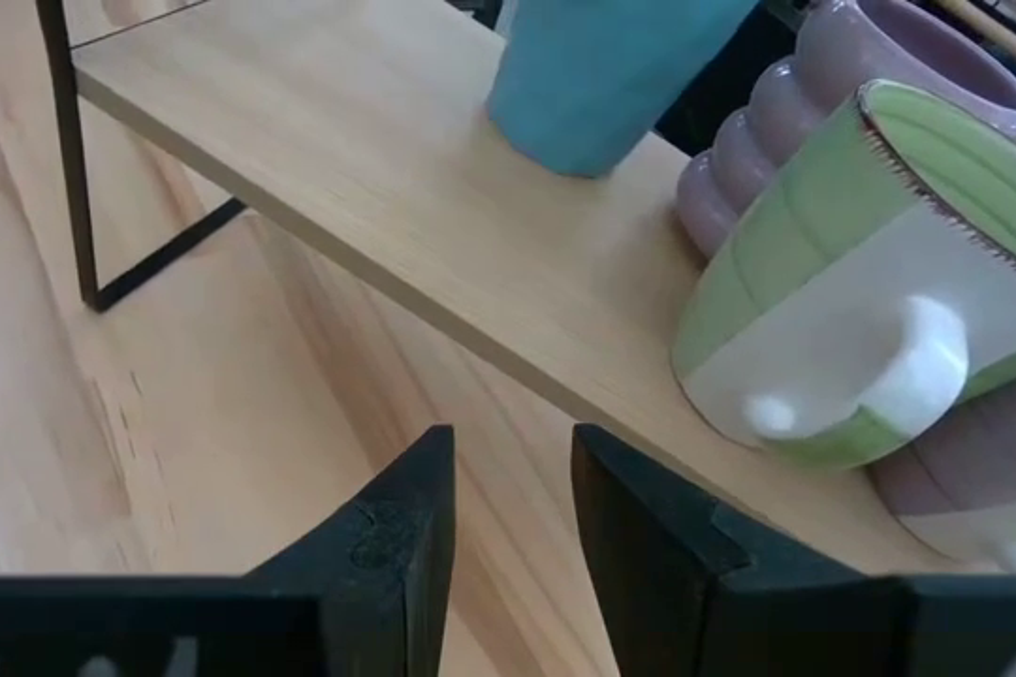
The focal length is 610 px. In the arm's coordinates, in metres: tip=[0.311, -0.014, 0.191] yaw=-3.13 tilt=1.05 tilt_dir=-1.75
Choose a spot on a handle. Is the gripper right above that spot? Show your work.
Handle: at (915, 388)
Spot straight below the gripper: (336, 666)
Offset right in the picture ≈ 0.089 m
Offset up in the picture ≈ 0.022 m
Picture right, in the arm's axes = (cos(yaw), sin(yaw)) = (cos(-3.13), sin(-3.13)) = (-1.000, -0.012)
Picture up, in the arm's axes = (-sin(yaw), cos(yaw)) = (0.012, -1.000)
Move = offset right × picture right + offset up × picture up = 0.089 × (-1.000, -0.012) + 0.022 × (0.012, -1.000) = (-0.089, -0.023) m
New position = tip + move = (0.311, -0.014) + (-0.089, -0.023) = (0.222, -0.037) m
Distance to move = √((-0.089)² + (-0.023)²) = 0.092 m
Lined up (within 0.02 m)? 0.092 ≥ 0.02, so no
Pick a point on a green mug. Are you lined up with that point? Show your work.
Green mug: at (877, 303)
Spot straight below the gripper: (336, 666)
Offset right in the picture ≈ 0.094 m
Offset up in the picture ≈ 0.048 m
Picture right, in the arm's axes = (cos(yaw), sin(yaw)) = (cos(-3.13), sin(-3.13)) = (-1.000, -0.012)
Picture up, in the arm's axes = (-sin(yaw), cos(yaw)) = (0.012, -1.000)
Move = offset right × picture right + offset up × picture up = 0.094 × (-1.000, -0.012) + 0.048 × (0.012, -1.000) = (-0.093, -0.049) m
New position = tip + move = (0.311, -0.014) + (-0.093, -0.049) = (0.218, -0.063) m
Distance to move = √((-0.093)² + (-0.049)²) = 0.105 m
Lined up (within 0.02 m)? 0.105 ≥ 0.02, so no
